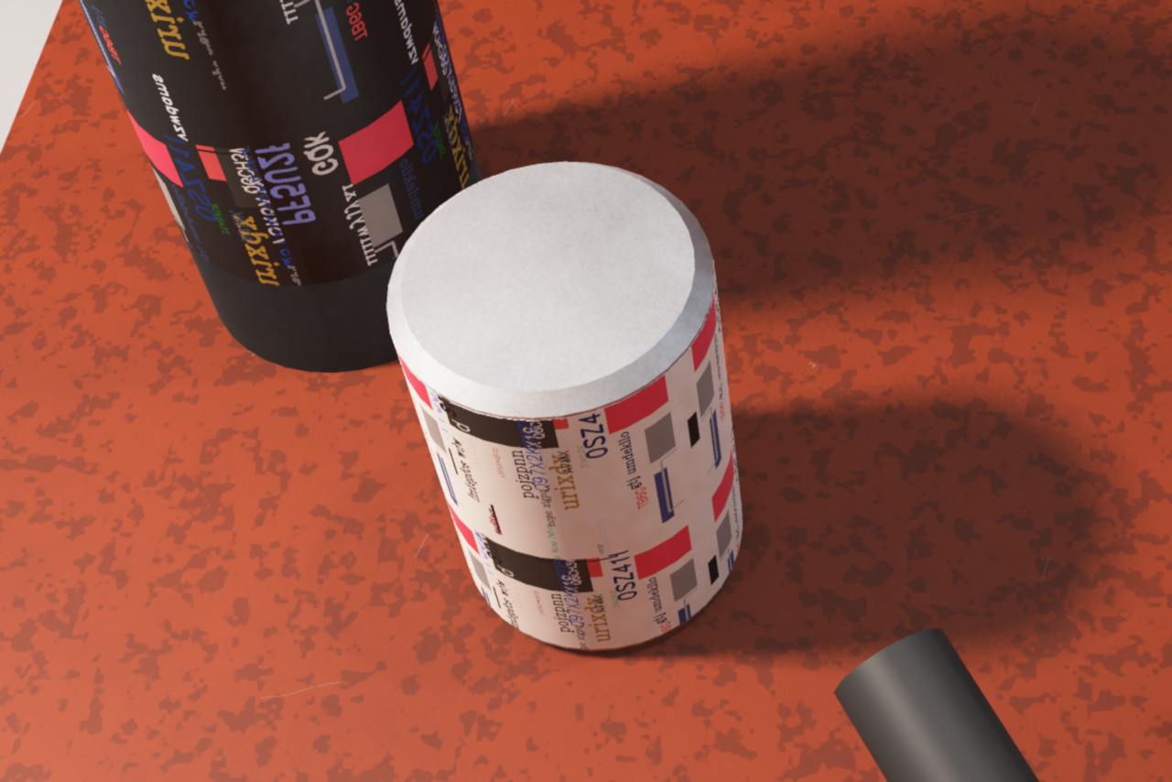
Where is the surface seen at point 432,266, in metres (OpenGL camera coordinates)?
(-0.034, 0.028, -0.432)

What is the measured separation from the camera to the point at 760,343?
1.793 feet

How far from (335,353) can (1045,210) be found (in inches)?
8.30

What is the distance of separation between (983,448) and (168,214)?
0.265 meters

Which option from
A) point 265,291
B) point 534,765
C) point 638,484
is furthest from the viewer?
point 265,291

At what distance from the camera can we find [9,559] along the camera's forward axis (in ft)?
1.754

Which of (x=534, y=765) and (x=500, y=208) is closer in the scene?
(x=500, y=208)

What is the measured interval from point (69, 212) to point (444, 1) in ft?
0.472

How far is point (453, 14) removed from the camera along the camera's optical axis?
64.6 centimetres

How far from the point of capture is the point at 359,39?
472mm

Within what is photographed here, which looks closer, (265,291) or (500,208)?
(500,208)

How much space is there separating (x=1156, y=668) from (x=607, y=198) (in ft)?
0.586

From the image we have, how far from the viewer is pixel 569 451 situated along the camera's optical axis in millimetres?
419

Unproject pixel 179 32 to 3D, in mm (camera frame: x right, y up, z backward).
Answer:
(-96, 85, -454)

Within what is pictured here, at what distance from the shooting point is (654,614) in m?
0.480

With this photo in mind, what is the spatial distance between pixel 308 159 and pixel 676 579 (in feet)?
0.464

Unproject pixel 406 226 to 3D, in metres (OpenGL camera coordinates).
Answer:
(-0.049, 0.045, -0.524)

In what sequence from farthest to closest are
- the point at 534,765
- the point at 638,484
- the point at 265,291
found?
the point at 265,291
the point at 534,765
the point at 638,484

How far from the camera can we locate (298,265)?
52.1cm

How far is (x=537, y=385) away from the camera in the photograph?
409mm

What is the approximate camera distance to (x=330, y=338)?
0.547 meters

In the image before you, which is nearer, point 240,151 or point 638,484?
point 638,484

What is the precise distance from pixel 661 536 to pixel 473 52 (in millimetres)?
236
